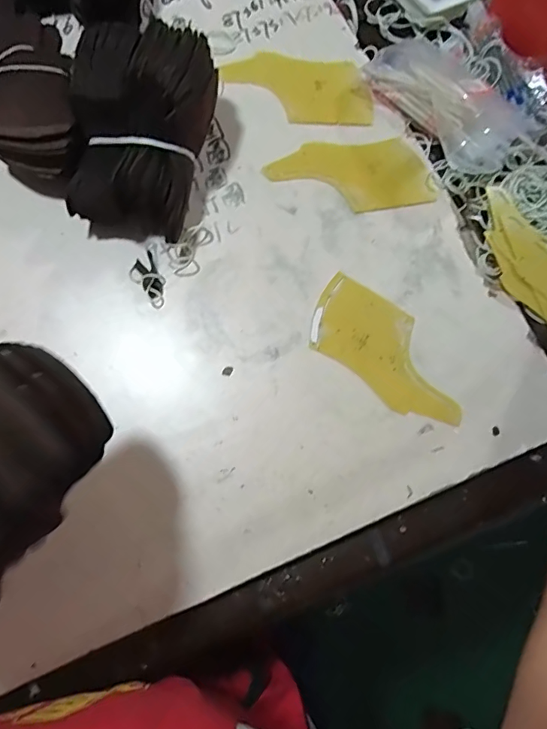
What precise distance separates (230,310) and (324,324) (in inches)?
3.18

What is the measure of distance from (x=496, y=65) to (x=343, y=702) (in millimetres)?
1125

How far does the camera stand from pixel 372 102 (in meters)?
0.458

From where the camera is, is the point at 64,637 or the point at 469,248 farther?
the point at 469,248

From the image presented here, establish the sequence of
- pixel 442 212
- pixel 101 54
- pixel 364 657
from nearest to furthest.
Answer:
pixel 101 54 → pixel 442 212 → pixel 364 657

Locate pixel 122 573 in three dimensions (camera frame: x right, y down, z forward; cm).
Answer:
(-11.0, 15.2, 34.2)

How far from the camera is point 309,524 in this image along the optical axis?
351 mm

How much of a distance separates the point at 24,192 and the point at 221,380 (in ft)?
0.848

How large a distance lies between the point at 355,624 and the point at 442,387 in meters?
0.882

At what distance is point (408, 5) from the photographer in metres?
0.485

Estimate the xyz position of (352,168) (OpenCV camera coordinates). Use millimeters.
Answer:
(74, -183, 439)

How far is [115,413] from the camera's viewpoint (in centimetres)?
37.3

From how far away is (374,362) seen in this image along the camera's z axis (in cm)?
38.7

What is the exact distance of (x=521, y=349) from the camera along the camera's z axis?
392mm

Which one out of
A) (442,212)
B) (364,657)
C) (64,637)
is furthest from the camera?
(364,657)

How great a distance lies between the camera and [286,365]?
385 millimetres

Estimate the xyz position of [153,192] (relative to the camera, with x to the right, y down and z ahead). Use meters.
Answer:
(-0.094, -0.136, 0.370)

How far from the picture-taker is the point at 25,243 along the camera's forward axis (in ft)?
1.361

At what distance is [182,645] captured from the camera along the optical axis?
0.336 meters

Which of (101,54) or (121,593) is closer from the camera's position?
(121,593)

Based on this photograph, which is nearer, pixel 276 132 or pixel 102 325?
pixel 102 325

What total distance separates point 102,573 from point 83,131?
345 millimetres
